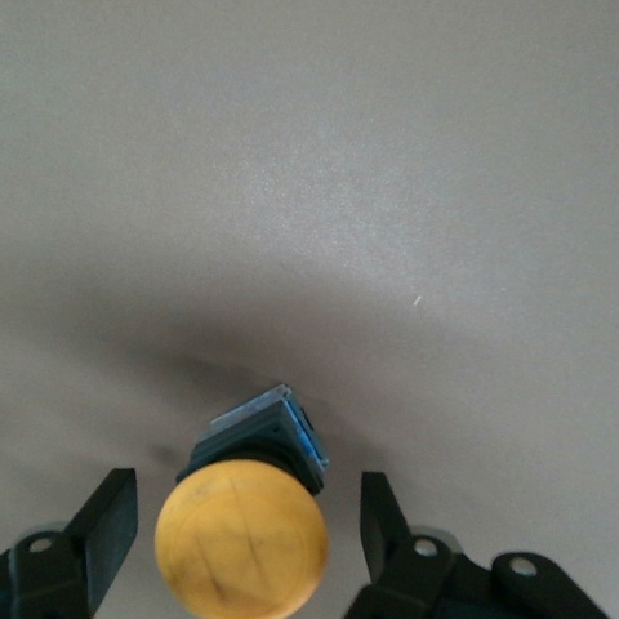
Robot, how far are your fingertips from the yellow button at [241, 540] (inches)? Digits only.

2.2

